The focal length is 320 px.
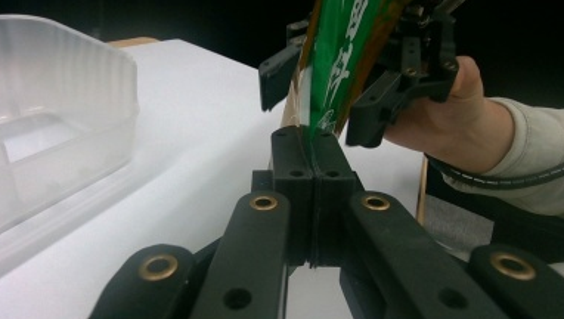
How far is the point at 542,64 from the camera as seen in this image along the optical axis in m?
0.846

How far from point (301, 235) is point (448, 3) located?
206mm

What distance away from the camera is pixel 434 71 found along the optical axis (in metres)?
0.175

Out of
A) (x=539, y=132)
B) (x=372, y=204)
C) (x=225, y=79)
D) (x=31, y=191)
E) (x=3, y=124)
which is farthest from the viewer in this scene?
(x=225, y=79)

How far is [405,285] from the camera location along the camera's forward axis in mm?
52

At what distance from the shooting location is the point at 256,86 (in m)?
0.539

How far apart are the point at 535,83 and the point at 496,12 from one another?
22.6 cm

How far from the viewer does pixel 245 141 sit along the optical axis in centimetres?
38.7

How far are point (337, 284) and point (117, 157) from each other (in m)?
0.212

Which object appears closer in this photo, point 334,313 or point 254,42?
point 334,313

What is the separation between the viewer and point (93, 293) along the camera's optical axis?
19.2cm

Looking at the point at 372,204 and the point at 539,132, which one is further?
the point at 539,132

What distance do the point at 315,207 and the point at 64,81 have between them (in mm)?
321

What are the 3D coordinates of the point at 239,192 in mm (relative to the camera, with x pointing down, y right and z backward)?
(32, -40, -305)

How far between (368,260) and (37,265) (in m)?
0.221

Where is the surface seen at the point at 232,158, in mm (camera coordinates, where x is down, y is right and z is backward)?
(-1, -54, -348)

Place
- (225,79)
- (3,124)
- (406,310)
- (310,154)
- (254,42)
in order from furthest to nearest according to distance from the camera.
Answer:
1. (254,42)
2. (225,79)
3. (3,124)
4. (310,154)
5. (406,310)

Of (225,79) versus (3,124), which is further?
(225,79)

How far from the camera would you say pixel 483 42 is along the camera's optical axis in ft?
2.860

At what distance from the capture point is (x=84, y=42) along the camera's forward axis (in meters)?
0.278

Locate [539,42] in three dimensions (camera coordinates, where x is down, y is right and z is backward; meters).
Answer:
(-0.301, 0.659, -0.823)

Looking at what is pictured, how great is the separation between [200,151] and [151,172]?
6.3 centimetres

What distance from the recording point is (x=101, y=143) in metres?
0.250
